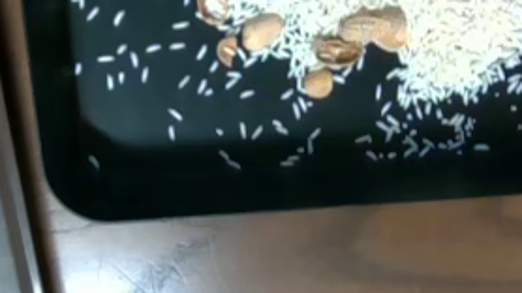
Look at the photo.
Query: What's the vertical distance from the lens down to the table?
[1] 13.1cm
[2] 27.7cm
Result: 2
